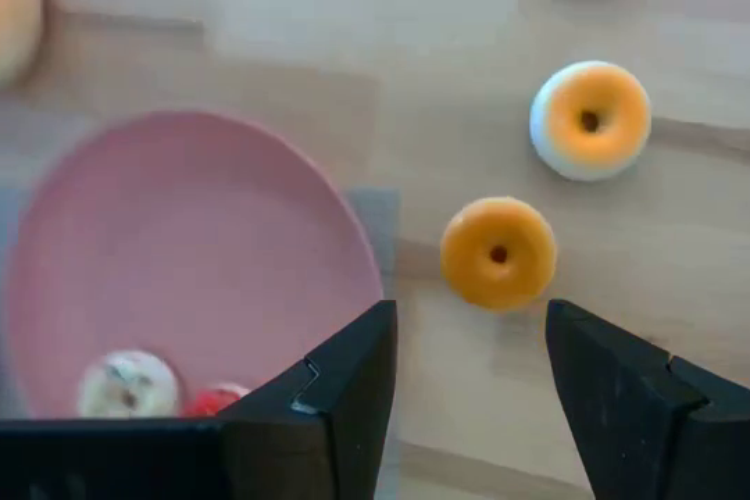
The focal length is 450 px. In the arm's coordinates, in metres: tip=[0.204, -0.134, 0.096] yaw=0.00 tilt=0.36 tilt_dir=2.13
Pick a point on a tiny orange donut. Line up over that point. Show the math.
Tiny orange donut: pixel (497, 245)
Going straight down, the gripper lands at: (501, 279)
Error right in the image ~ -0.001 m
Error up in the image ~ 0.015 m
Image right, in the arm's axes = (cos(yaw), sin(yaw)) = (cos(0.00), sin(0.00)) = (1.000, 0.000)
Image up, in the arm's axes = (-sin(yaw), cos(yaw)) = (0.000, 1.000)
Move = error right * image right + error up * image up = -0.001 * (1.000, 0.000) + 0.015 * (0.000, 1.000) = (-0.001, 0.015) m
New position = tip + move = (0.204, -0.134) + (-0.001, 0.015) = (0.203, -0.119) m
Length of the move = sqrt((-0.001)**2 + 0.015**2) = 0.015 m
Already lined up (within 0.02 m)? 0.015 < 0.02, so yes
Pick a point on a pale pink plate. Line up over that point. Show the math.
Pale pink plate: pixel (192, 256)
Going straight down, the gripper lands at: (501, 279)
Error right in the image ~ -0.156 m
Error up in the image ~ 0.006 m
Image right, in the arm's axes = (cos(yaw), sin(yaw)) = (cos(0.00), sin(0.00)) = (1.000, 0.000)
Image up, in the arm's axes = (-sin(yaw), cos(yaw)) = (0.000, 1.000)
Move = error right * image right + error up * image up = -0.156 * (1.000, 0.000) + 0.006 * (0.000, 1.000) = (-0.156, 0.006) m
New position = tip + move = (0.204, -0.134) + (-0.156, 0.006) = (0.048, -0.128) m
Length of the move = sqrt((-0.156)**2 + 0.006**2) = 0.156 m
Already lined up (within 0.02 m)? 0.156 >= 0.02, so no
